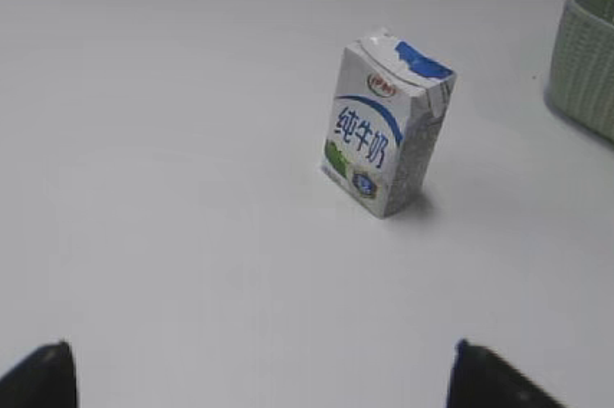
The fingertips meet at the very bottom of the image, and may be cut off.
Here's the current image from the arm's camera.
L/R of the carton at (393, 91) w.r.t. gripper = Right
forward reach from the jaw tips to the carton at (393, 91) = 32.4 centimeters
